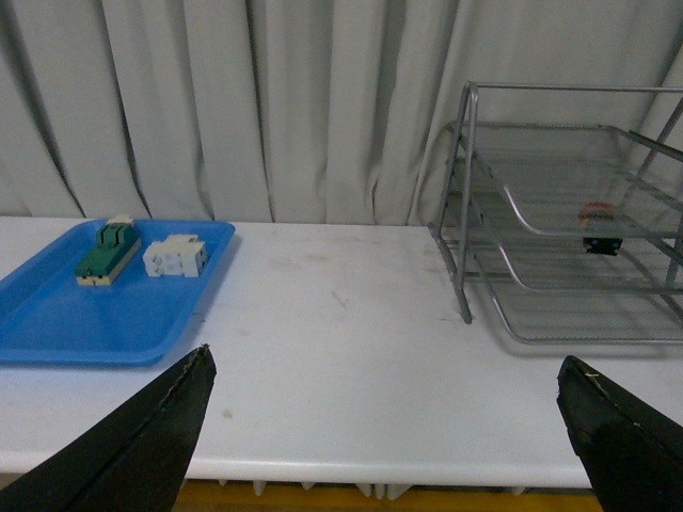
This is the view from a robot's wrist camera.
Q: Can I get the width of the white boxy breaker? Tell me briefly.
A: Around 0.087 metres across.
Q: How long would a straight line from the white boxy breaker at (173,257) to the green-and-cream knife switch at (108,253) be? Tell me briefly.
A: Straight line: 0.101 metres.
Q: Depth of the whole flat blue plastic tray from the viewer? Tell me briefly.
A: Roughly 0.542 metres from the viewpoint.
